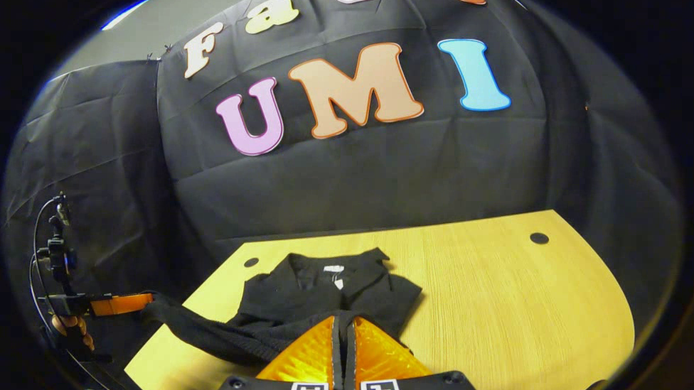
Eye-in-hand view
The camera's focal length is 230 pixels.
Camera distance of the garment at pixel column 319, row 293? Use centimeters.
It's roughly 44.5 cm from the lens.

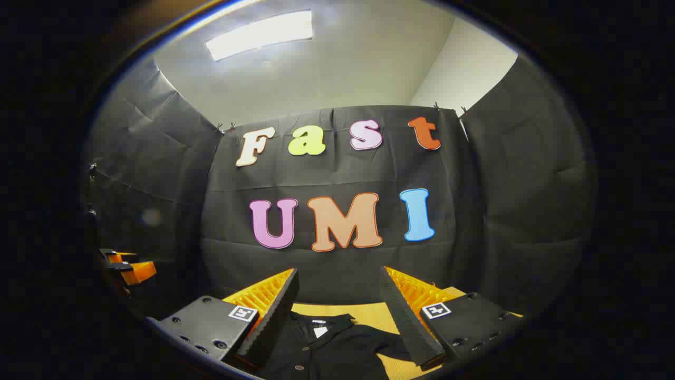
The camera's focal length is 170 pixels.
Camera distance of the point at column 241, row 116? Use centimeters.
It's roughly 216.0 cm from the lens.

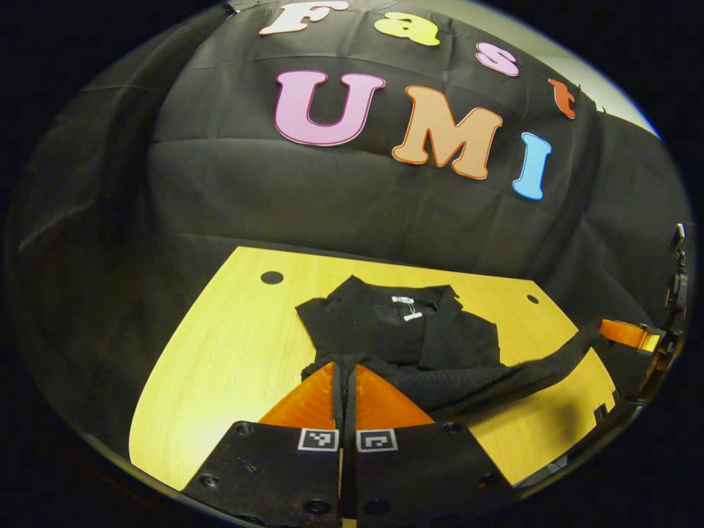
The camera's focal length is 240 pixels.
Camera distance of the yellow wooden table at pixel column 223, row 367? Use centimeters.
It's roughly 27.7 cm from the lens.

